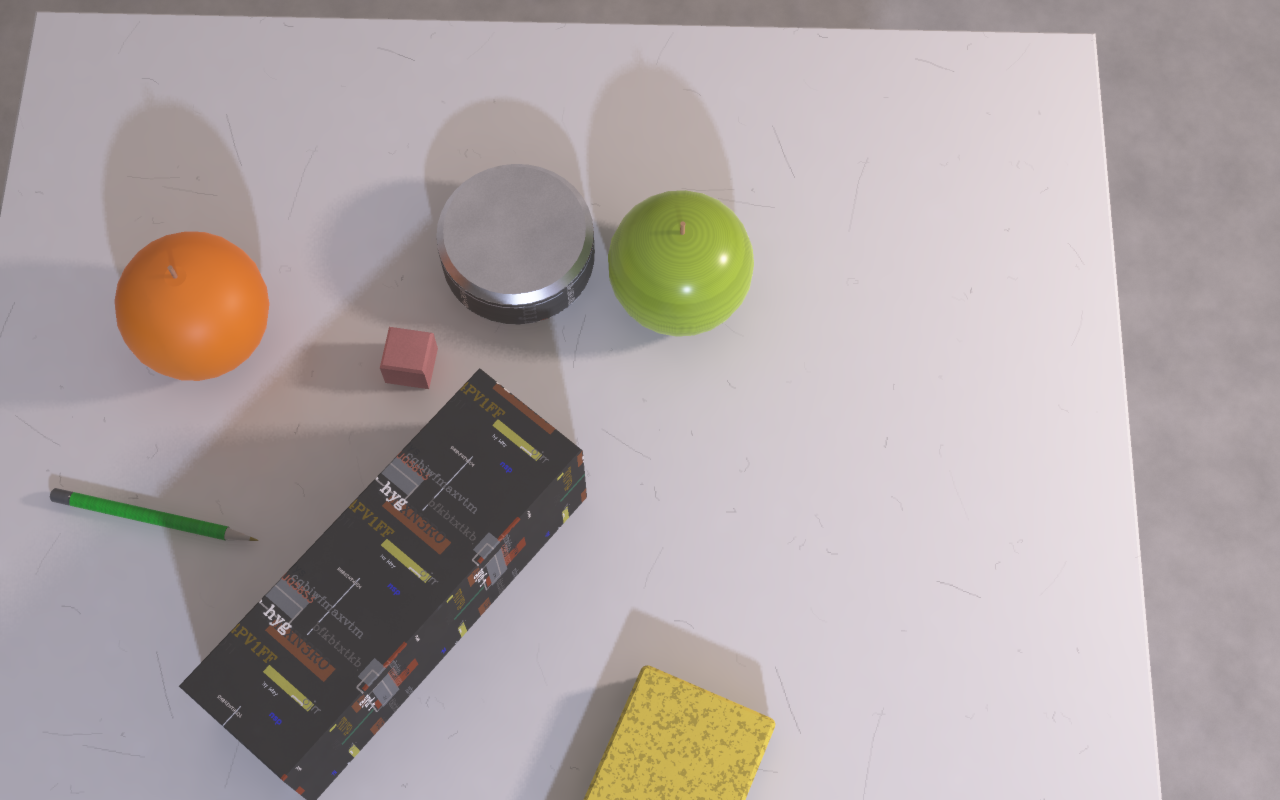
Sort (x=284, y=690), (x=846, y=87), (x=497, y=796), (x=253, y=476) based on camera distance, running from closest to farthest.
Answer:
(x=284, y=690) → (x=497, y=796) → (x=253, y=476) → (x=846, y=87)

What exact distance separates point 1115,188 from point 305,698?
4.154 ft

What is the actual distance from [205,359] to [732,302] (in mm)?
274

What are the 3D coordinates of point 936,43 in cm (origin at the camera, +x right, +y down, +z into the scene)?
(17.5, -21.0, 99.8)

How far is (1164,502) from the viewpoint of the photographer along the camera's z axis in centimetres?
167.2

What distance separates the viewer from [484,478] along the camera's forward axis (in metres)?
0.820

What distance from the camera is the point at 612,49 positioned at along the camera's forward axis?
99.6 centimetres

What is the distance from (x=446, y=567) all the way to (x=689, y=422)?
0.173m

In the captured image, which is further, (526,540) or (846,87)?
(846,87)

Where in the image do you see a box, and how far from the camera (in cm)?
(391,586), 80.0 cm

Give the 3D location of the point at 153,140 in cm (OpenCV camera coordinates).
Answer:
(-27.9, -14.9, 97.3)

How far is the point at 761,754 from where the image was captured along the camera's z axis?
823 mm

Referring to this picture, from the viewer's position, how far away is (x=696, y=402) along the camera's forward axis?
3.002 ft

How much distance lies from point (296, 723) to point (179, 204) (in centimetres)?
33.3

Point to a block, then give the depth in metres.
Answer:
(409, 357), 0.898 metres

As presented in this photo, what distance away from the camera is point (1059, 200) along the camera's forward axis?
0.960m

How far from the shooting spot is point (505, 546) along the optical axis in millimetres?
823

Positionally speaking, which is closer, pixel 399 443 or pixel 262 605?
pixel 262 605

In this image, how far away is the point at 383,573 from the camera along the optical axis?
0.803 metres
